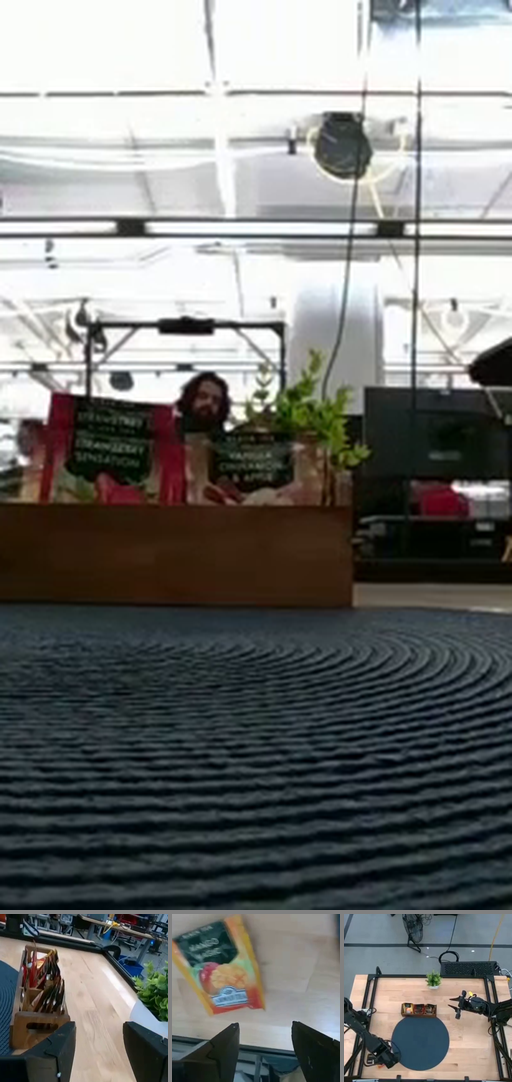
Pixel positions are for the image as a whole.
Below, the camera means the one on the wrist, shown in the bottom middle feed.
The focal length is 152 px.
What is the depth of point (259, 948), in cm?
10.4
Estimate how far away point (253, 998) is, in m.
0.127
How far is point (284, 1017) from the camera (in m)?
0.149
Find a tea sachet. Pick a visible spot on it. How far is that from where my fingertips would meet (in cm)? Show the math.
Where the fingertips would meet: pixel (264, 1025), depth ≈ 11.0 cm
Tea sachet: pixel (220, 965), depth ≈ 11.2 cm
Forward = object depth - fingertip depth = 11.2 - 11.0 = 0.2 cm
Right of the fingertips ≈ -3.2 cm
Down from the fingertips ≈ -4.4 cm
Distance = sqrt(forward^2 + right^2 + down^2) = sqrt(0.2^2 + (-3.2)^2 + (-4.4)^2) = 5.4 cm
